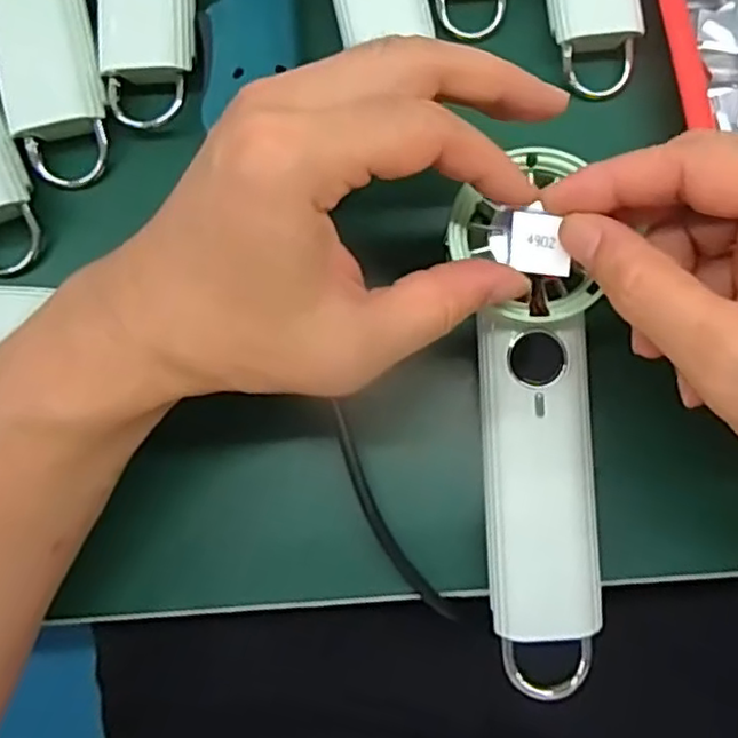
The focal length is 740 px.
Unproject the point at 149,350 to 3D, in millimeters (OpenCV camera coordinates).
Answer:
(-62, -7, 224)

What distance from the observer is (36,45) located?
0.319m

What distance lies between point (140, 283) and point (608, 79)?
0.225 meters

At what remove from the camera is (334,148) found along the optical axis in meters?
0.191

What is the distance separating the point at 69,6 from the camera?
31.8cm

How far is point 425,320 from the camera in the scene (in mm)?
224

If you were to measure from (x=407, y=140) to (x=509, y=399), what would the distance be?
11.3 cm

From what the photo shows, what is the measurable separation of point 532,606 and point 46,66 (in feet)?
0.968

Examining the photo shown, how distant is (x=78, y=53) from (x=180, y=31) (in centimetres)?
4.4

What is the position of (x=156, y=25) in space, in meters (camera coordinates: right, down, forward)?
(-0.092, -0.151, 0.315)

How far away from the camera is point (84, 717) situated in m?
0.492

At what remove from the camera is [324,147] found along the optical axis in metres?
0.190

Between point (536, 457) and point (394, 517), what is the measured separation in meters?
0.070

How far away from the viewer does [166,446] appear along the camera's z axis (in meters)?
0.319

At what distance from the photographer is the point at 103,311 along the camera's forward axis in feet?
0.750

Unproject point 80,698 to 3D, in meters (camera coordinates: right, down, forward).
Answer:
(-0.163, 0.185, 0.490)

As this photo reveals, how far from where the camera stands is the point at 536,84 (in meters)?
0.233
